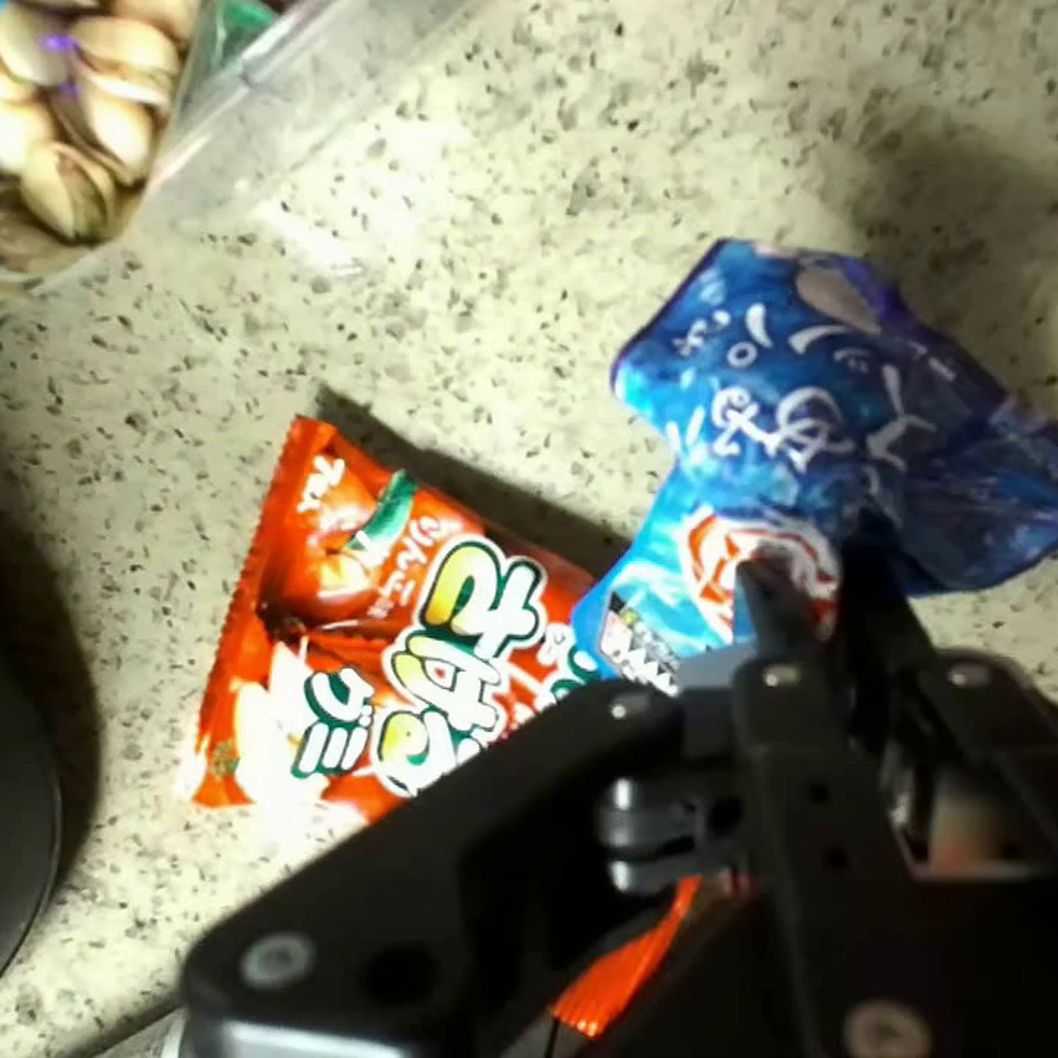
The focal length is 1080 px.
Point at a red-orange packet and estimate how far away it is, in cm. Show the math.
Position in the image: (363, 588)
Endpoints: (354, 812), (457, 504)
Size in pixels = √((457 - 354)² + (812 - 504)²) = 325 px
Physical size ≈ 8.5 cm
Distance = focal length × physical size / size in pixels = 1080 × 8.5 / 325 = 28.2 cm
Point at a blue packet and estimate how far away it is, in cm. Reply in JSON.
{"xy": [778, 397], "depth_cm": 16.3}
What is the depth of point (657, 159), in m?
0.255
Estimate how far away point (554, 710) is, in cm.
12.2
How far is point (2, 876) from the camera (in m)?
0.288
